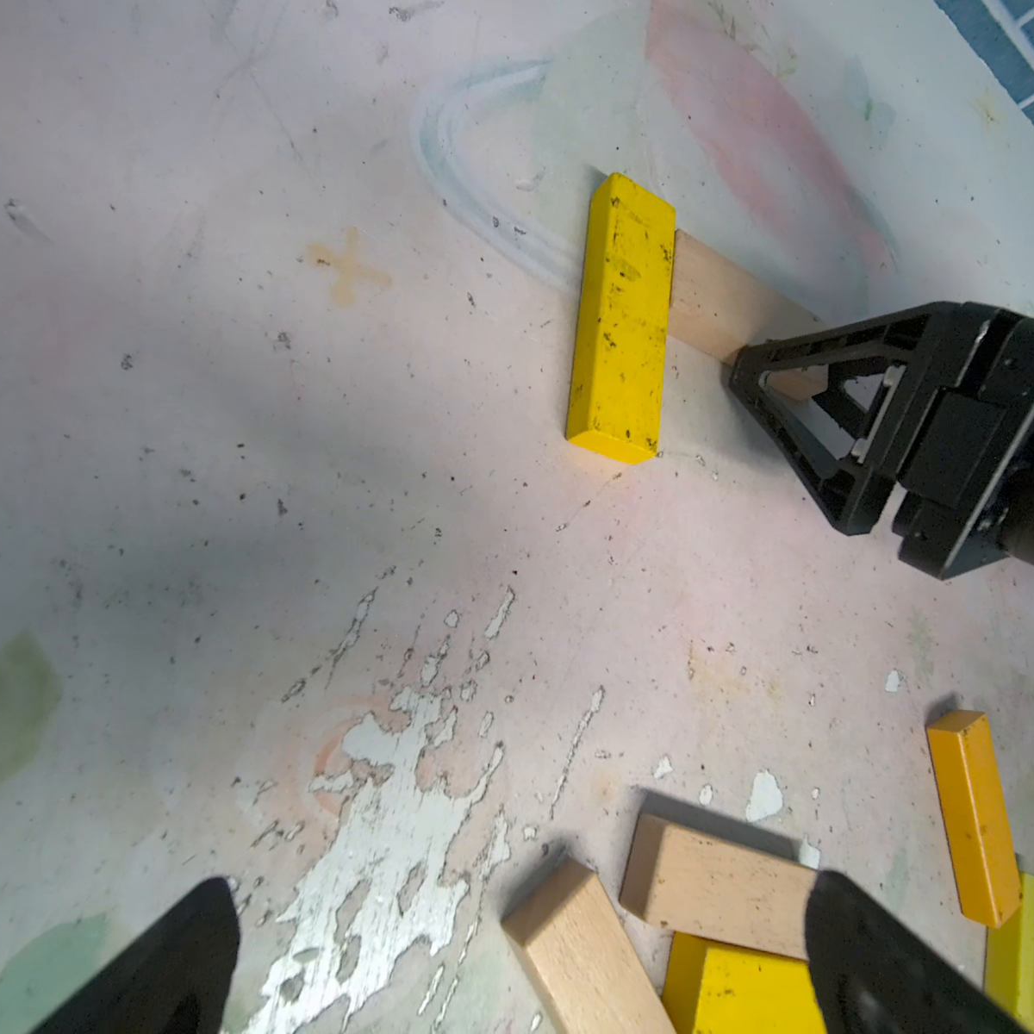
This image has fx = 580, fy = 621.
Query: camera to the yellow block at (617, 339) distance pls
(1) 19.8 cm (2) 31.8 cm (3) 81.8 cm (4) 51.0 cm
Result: 1
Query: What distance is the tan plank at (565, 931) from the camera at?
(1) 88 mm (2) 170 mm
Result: 2
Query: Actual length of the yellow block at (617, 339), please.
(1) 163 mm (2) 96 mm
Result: 2
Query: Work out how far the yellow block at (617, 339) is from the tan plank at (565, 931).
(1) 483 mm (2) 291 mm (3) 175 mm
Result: 3
